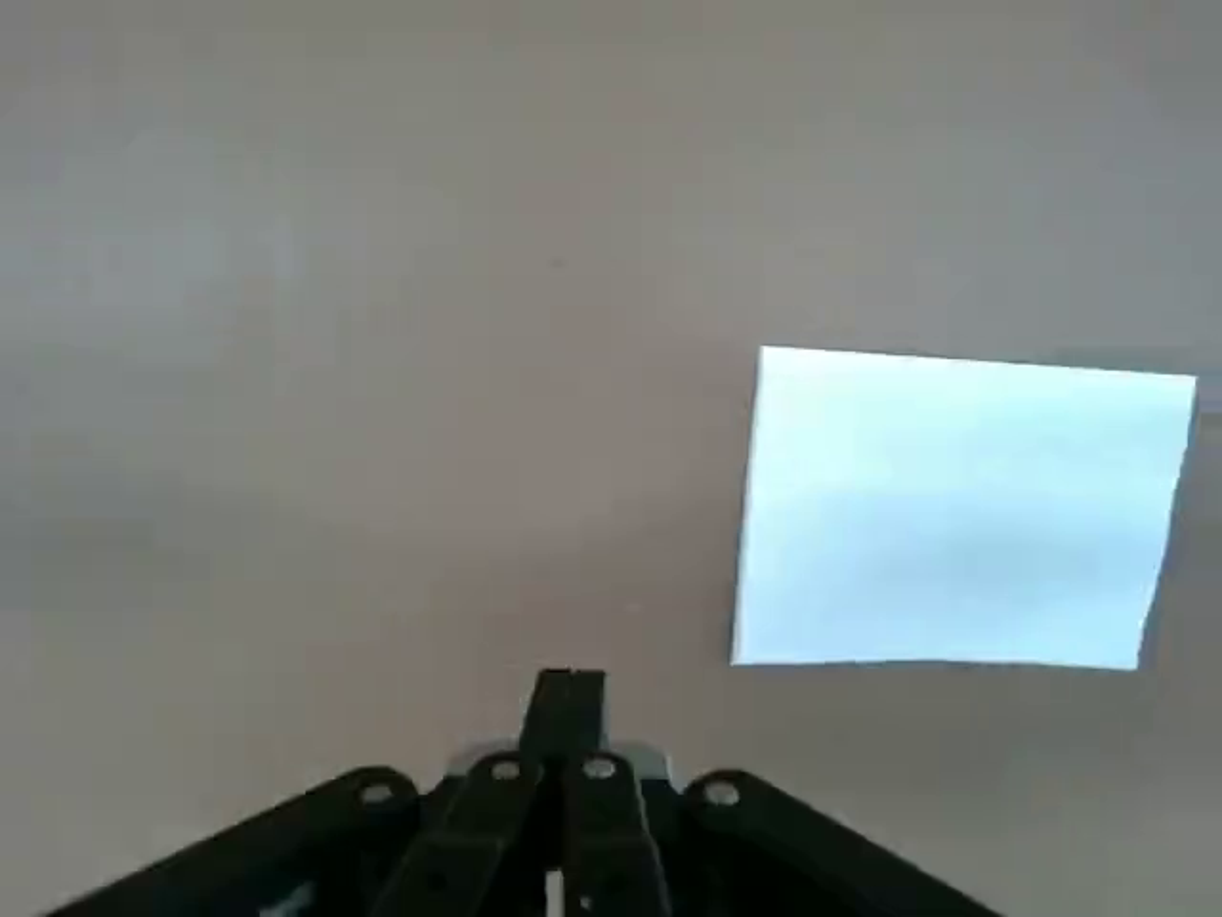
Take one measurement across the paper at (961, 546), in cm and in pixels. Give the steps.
Actual size ≈ 20.6 cm
Endpoints: (954, 660), (975, 362)
Size in pixels = √((975 − 954)² + (660 − 362)²) = 299 px
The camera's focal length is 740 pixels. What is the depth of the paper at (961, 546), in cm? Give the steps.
Distance = focal length × actual size ÷ size in pixels = 740 × 20.6 ÷ 299 = 51.0 cm
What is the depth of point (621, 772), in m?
0.107
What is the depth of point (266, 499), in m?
0.441
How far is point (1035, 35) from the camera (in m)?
0.435
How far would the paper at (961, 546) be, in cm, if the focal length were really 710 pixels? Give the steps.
Distance = focal length × actual size ÷ size in pixels = 710 × 20.6 ÷ 299 = 48.9 cm
